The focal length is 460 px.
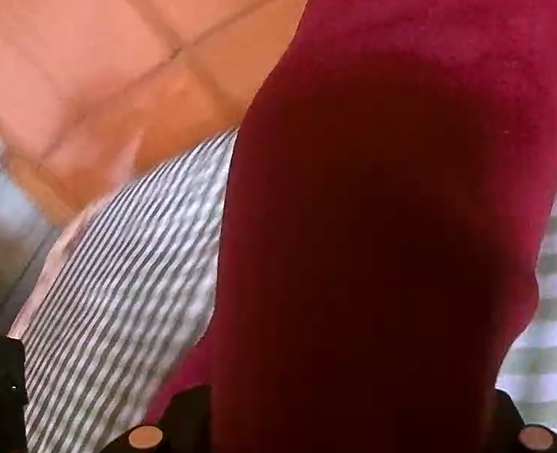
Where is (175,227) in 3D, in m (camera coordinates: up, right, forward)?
(0.000, -0.133, 0.581)

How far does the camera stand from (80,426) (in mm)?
412

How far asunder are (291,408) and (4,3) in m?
0.983

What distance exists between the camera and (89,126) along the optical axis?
3.102 ft

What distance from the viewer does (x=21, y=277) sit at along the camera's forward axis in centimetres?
341.7

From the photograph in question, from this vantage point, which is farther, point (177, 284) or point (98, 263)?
point (98, 263)

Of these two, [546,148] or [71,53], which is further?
[71,53]

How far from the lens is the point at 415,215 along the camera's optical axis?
0.300 ft

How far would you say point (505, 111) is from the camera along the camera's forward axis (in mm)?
99

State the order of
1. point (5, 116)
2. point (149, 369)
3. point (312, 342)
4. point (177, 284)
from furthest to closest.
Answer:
point (5, 116) > point (177, 284) > point (149, 369) > point (312, 342)

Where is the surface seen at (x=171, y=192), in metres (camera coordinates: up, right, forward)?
(0.050, -0.159, 0.664)

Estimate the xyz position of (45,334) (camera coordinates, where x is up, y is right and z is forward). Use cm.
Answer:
(-16.0, -36.2, 62.7)

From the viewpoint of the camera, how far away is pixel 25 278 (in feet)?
11.251

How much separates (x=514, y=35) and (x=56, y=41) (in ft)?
2.895

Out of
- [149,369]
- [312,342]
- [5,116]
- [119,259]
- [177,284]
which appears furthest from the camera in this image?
[5,116]

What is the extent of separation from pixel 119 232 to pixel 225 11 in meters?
0.370

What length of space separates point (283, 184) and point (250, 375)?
4.1 cm

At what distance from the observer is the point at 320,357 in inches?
3.28

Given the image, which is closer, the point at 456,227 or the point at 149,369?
the point at 456,227

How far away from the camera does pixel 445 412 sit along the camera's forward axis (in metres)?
0.078

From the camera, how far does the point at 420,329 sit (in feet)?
0.274

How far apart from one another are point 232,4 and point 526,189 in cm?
58.5

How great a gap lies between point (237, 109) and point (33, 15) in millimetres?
464
